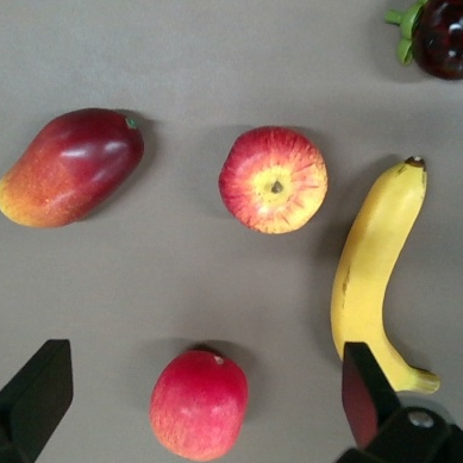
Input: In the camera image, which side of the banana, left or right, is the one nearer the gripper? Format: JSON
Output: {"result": "left"}
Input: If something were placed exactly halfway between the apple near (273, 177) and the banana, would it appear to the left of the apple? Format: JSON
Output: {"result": "no"}
